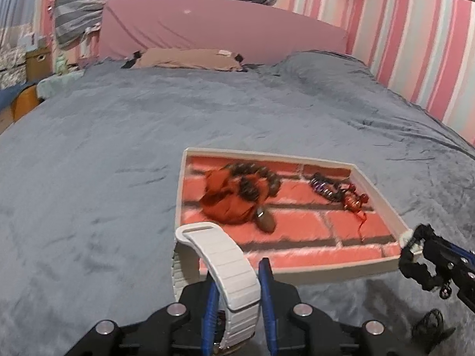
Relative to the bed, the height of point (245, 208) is 2.7 centimetres.
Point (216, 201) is 2.5 centimetres above the bed.
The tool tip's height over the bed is 10.6 centimetres.
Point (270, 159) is 2.0 centimetres above the bed.
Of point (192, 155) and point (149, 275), point (149, 275) is lower.
